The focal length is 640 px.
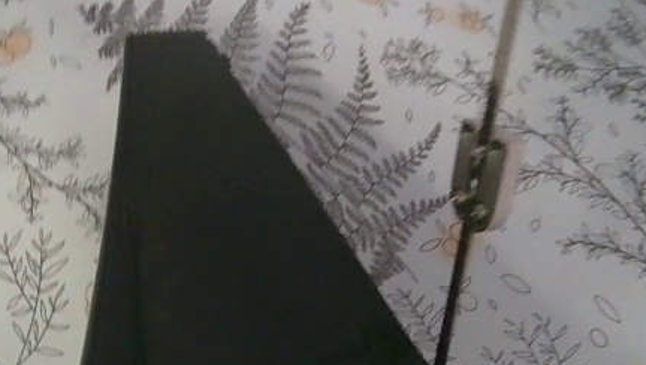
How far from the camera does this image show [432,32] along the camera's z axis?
10.59 inches

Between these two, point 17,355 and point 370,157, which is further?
point 370,157

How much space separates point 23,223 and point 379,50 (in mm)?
149

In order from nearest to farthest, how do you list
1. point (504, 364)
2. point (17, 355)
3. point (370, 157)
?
point (17, 355) → point (504, 364) → point (370, 157)

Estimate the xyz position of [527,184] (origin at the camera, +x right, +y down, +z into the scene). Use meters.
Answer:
(0.073, 0.002, 0.246)

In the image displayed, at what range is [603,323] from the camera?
0.745 feet

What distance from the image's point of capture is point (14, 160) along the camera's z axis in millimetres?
215

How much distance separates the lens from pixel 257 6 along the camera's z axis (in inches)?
10.26

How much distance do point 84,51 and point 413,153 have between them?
0.129 m

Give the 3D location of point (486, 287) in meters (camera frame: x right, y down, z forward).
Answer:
(0.055, 0.036, 0.225)

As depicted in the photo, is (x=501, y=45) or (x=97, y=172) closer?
(x=97, y=172)

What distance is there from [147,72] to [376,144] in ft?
0.284

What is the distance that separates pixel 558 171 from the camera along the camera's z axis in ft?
0.821

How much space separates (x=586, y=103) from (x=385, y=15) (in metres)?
0.085

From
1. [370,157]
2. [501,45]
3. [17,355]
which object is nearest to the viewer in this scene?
[17,355]

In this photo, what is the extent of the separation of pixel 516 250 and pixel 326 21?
0.113 m

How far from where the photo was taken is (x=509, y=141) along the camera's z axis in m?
0.252

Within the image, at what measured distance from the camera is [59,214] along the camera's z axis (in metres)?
0.210

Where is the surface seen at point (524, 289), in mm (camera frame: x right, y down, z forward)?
(68, 37, 227)

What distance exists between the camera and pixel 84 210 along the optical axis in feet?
0.696

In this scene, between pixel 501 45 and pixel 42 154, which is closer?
pixel 42 154

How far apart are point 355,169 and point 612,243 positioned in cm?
9.4

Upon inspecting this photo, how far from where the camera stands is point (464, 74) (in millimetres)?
263
